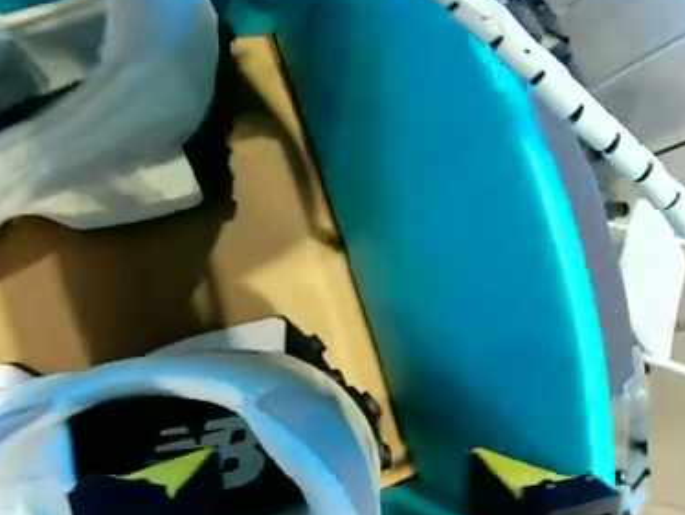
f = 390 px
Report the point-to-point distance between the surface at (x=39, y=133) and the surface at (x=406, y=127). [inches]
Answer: approximately 4.8 inches
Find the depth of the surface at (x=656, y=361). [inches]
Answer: approximately 29.8 inches
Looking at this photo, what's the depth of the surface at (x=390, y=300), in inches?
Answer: approximately 6.6 inches
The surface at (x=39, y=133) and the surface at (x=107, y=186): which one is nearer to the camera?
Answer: the surface at (x=39, y=133)
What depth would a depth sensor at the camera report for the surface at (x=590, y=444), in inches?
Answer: approximately 2.9 inches
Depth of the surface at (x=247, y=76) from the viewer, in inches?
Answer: approximately 8.2 inches
